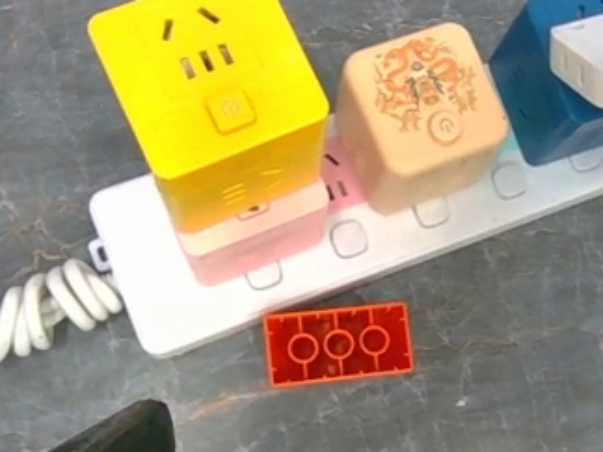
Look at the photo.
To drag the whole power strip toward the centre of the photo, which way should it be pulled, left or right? right
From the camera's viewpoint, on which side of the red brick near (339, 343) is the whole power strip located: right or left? left
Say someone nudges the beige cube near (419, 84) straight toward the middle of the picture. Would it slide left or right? left
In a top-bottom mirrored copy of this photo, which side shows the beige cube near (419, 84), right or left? right
